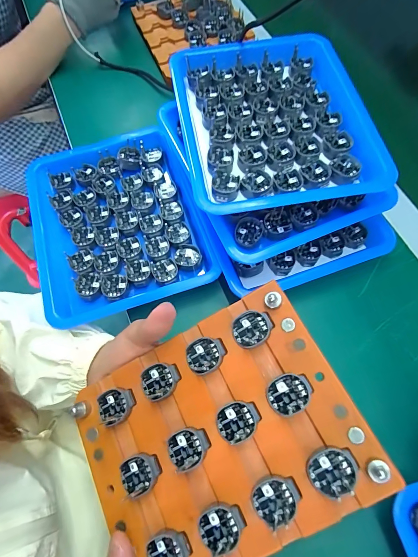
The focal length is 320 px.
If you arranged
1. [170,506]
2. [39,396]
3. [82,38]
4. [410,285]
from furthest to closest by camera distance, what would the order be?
1. [82,38]
2. [410,285]
3. [39,396]
4. [170,506]

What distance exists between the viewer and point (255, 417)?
0.217 metres

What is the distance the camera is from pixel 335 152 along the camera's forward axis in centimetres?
29.9

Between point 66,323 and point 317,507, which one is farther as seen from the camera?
point 66,323

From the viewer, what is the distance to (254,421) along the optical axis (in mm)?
216

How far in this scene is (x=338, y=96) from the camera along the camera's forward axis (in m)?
0.328

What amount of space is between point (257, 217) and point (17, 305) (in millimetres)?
274

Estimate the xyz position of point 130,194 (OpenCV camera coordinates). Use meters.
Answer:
(-0.089, -0.095, 0.360)

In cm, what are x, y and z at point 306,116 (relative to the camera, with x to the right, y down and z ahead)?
(9.7, -16.1, 31.5)

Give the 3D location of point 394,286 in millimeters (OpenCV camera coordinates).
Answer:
(187, 8, 319)

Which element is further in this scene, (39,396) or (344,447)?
(39,396)

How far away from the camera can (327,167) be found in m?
0.287

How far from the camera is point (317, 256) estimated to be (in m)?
0.323

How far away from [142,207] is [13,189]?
0.486 meters

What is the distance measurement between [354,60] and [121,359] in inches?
60.94

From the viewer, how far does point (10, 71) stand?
43.6 centimetres

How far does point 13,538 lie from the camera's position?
214 millimetres

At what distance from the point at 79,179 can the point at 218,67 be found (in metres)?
0.200

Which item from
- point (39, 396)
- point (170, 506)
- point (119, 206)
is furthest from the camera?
point (119, 206)

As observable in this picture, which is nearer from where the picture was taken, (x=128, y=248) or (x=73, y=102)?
(x=128, y=248)

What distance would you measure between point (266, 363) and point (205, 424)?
61 mm

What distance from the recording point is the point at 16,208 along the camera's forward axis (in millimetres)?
786

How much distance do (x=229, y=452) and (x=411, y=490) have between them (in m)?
0.137
